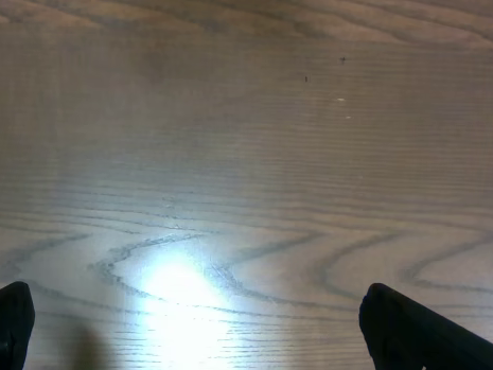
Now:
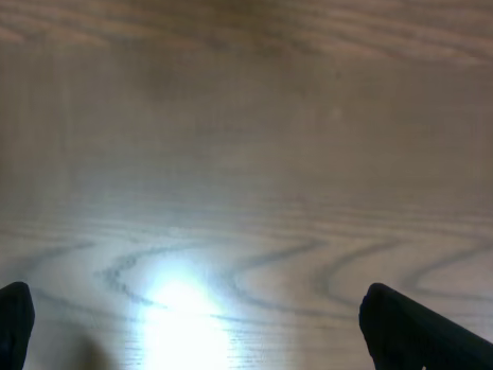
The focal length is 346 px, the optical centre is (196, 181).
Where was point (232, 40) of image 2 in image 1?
[231, 22]
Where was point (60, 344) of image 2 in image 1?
[55, 334]
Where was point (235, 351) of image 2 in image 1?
[232, 341]
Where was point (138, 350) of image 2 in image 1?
[134, 340]
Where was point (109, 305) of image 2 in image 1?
[104, 297]
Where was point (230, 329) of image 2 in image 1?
[227, 320]
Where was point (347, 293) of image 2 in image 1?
[345, 284]
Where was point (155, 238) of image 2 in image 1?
[150, 229]
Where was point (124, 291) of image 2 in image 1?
[119, 282]
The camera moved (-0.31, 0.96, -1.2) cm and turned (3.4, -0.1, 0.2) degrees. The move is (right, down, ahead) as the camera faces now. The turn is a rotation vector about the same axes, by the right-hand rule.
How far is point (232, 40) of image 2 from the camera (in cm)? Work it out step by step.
Same point in image 1: (231, 22)
Lens distortion: small
Corrected for the turn = (231, 22) rotated by (-3.4, 0.1, -0.2) degrees = (230, 46)
Disparity in y = 46 - 40 = 6 px, too small to triangulate
Depth ~ 31.7 cm
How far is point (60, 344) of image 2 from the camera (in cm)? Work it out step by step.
Same point in image 1: (55, 334)
Lens distortion: small
Corrected for the turn = (55, 334) rotated by (-3.4, 0.1, -0.2) degrees = (52, 360)
Disparity in y = 360 - 344 = 16 px
Pixels from centre = 360 - 181 = 179 px
Depth = (focal length * move down - pixels from centre * move ahead) / disparity = (346 * 0.96 - 179 * (-1.2)) / 16 = (332.16 - (-214.8)) / 16 = 546.96 / 16 = 34.2 cm
